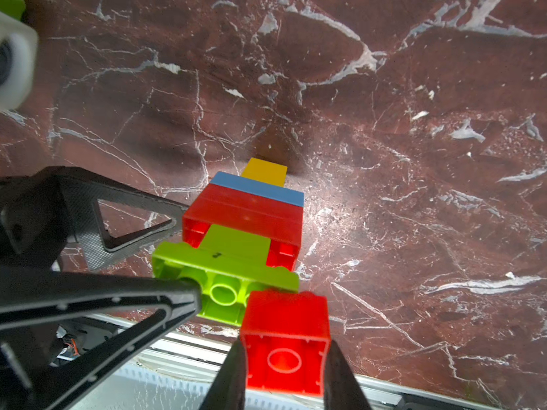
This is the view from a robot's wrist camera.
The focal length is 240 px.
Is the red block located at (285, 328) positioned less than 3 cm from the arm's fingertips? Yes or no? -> yes
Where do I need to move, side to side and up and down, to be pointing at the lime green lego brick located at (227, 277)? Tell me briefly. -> About 2.5 cm left and 1.6 cm up.
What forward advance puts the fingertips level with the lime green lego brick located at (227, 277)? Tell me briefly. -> About 2.1 cm, forward only.
